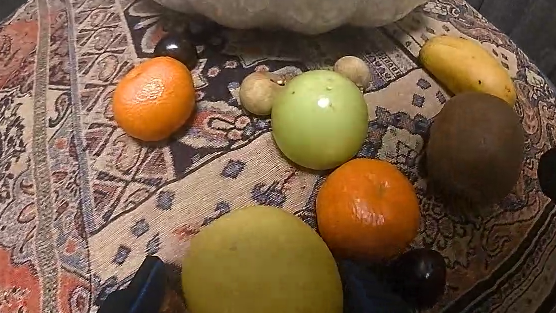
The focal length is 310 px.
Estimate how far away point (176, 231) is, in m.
0.14
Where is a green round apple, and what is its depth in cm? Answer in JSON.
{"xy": [320, 115], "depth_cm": 13.1}
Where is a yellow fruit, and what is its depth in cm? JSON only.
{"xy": [261, 285], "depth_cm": 8.5}
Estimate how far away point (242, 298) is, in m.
0.09
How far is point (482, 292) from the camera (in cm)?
12.0
